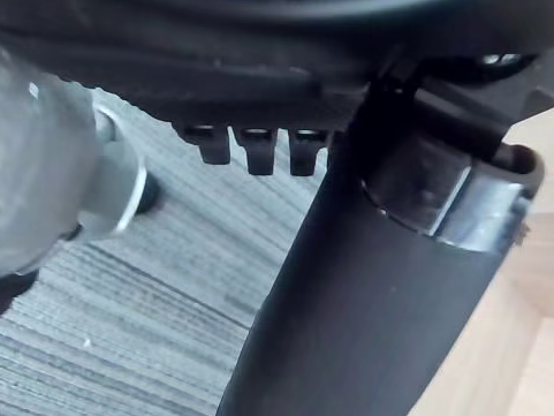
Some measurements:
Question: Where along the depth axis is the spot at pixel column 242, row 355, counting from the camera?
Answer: It's 0.066 metres away.

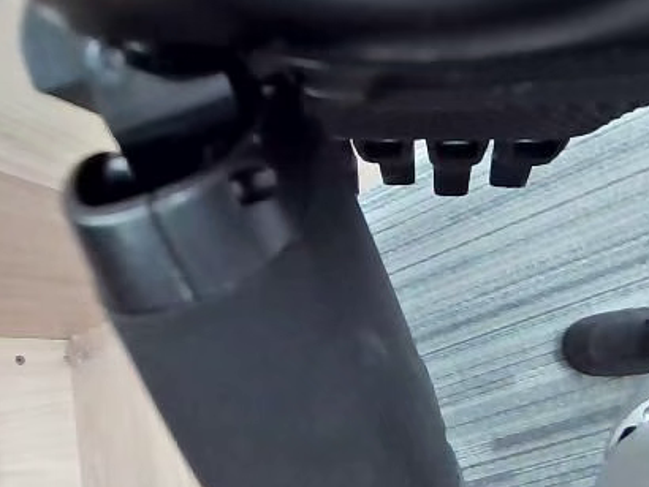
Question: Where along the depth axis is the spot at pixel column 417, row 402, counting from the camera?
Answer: It's 0.072 metres away.

